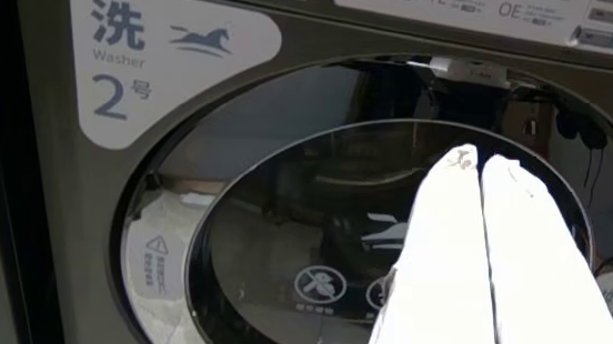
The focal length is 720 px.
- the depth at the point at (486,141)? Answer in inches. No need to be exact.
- 25 inches
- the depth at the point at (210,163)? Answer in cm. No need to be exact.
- 65 centimeters
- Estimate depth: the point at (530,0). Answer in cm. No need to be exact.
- 52 centimeters
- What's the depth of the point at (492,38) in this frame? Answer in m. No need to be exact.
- 0.54 meters
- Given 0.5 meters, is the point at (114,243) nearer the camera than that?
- Nope
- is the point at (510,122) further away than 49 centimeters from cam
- Yep
